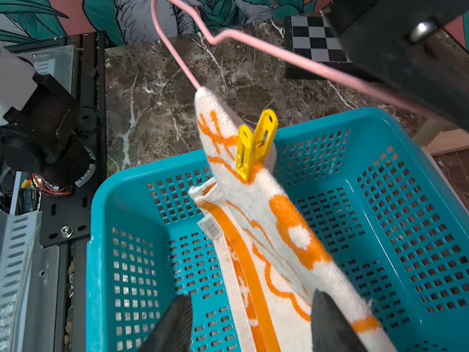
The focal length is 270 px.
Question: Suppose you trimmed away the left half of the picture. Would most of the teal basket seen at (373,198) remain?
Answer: Yes

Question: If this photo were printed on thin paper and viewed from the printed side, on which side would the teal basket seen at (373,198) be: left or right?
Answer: Right

